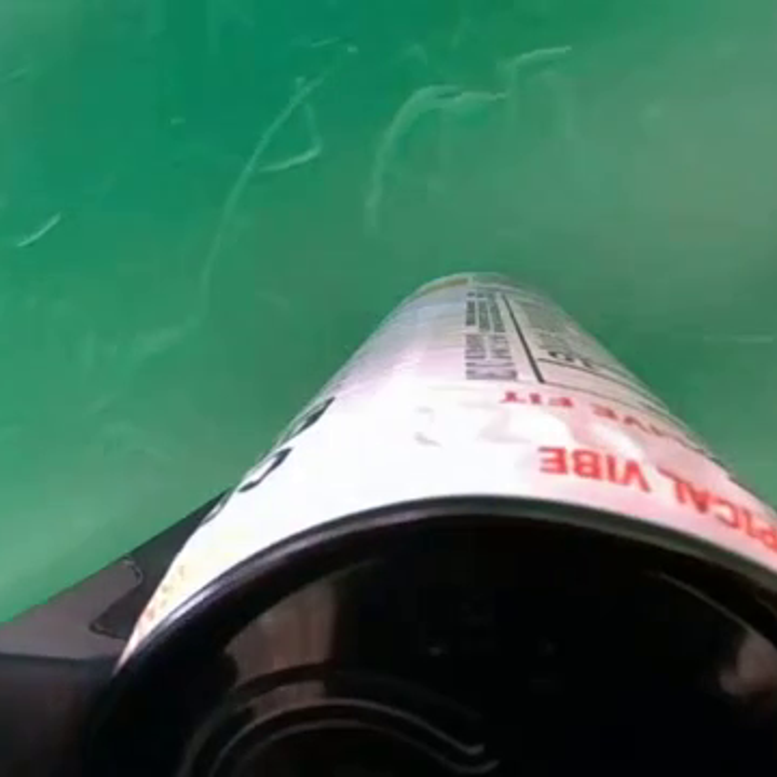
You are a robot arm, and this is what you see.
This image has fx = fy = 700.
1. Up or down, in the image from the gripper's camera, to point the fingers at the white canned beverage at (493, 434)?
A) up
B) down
A)
